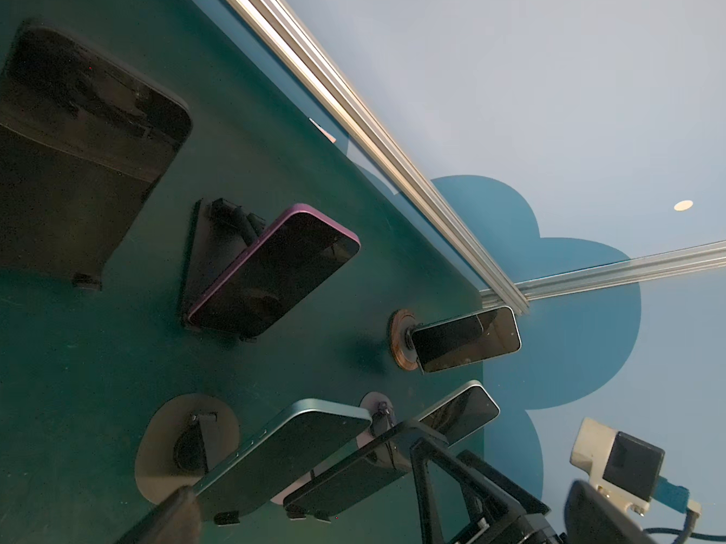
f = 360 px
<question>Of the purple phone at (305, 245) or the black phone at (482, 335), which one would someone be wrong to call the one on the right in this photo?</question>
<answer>the purple phone</answer>
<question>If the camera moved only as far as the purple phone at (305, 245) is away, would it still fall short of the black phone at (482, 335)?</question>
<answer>yes</answer>
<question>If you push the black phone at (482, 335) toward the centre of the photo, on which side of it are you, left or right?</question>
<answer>right</answer>
